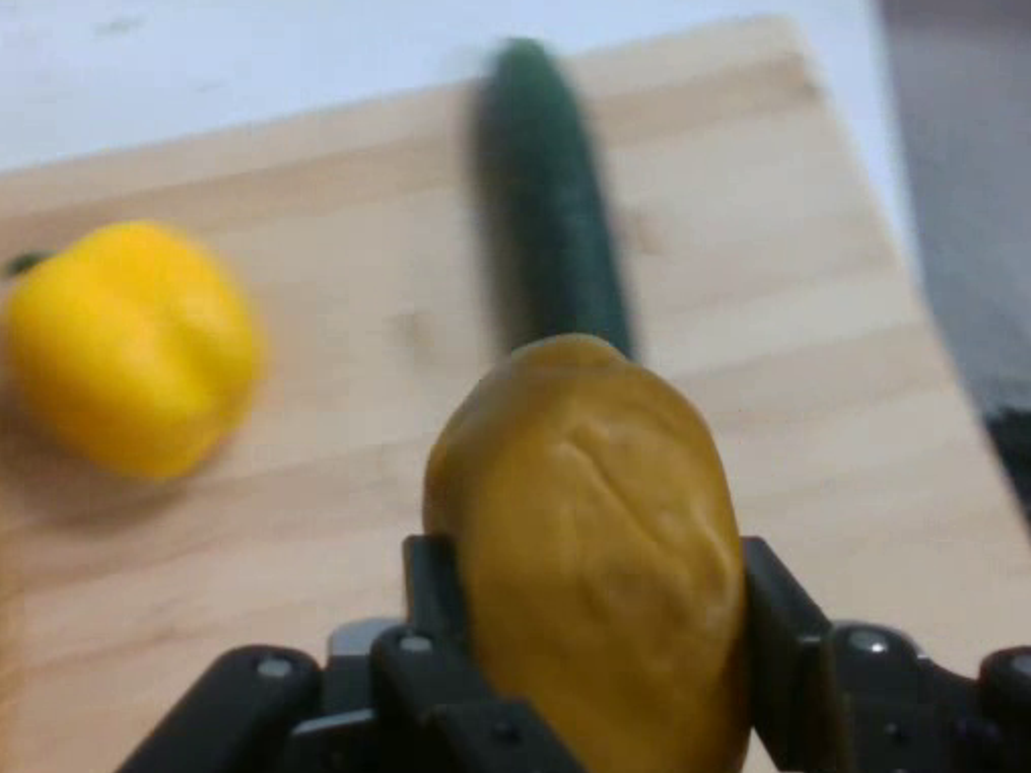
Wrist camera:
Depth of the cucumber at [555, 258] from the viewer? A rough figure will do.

The camera is 43 centimetres from the cucumber at [555, 258].

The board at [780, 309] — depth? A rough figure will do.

46 centimetres, roughly.

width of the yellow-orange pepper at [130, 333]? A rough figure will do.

It's about 8 centimetres across.

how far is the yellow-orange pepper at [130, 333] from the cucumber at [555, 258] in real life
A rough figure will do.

Best guess: 15 centimetres.

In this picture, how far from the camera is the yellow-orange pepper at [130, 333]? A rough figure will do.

Roughly 38 centimetres.

